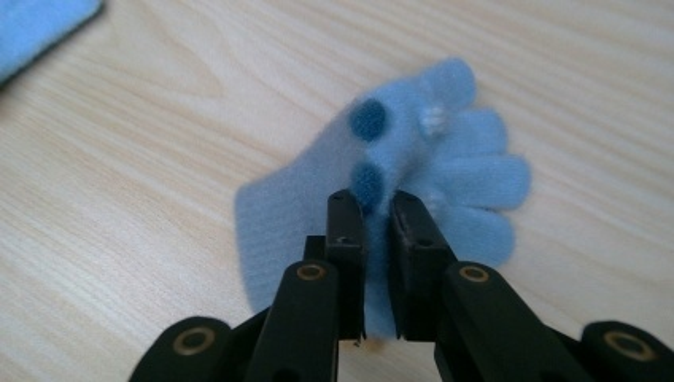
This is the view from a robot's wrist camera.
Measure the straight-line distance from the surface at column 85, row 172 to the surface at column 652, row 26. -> Around 251 mm.
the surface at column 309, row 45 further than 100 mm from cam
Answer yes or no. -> yes
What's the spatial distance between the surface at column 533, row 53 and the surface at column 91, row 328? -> I'd say 213 mm.
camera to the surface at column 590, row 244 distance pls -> 132 mm from the camera.
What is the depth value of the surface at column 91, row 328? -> Close to 133 mm.
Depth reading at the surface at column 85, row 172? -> About 145 mm.
